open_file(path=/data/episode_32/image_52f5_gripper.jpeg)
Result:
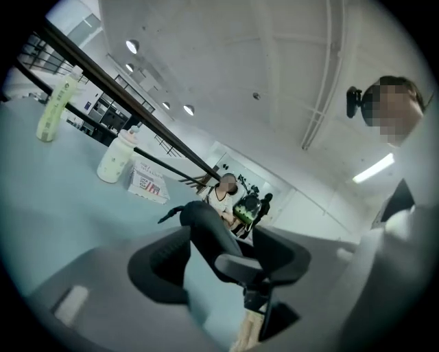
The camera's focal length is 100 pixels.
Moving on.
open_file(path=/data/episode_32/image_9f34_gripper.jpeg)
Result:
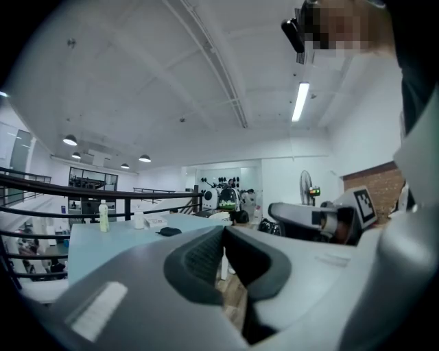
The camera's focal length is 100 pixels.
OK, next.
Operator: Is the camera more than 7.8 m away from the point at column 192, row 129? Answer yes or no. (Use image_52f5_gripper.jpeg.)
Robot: No
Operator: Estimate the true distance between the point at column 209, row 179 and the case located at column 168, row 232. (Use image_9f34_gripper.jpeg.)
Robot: ~5.61 m
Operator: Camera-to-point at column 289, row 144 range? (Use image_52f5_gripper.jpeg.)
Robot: Depth: 3.16 m.
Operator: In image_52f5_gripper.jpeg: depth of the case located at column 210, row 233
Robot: The depth is 0.14 m.
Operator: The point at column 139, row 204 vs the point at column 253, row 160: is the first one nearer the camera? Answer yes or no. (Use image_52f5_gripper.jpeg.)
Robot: Yes
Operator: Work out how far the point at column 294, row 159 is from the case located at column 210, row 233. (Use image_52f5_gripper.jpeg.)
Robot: Approximately 3.74 m.
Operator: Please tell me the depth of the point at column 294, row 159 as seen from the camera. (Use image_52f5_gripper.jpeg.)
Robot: It's roughly 2.97 m from the lens.
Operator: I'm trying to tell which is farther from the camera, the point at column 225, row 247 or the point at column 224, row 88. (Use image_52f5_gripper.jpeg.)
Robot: The point at column 224, row 88 is further.
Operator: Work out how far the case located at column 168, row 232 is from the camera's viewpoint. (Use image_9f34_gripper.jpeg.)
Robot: Approximately 0.64 m.
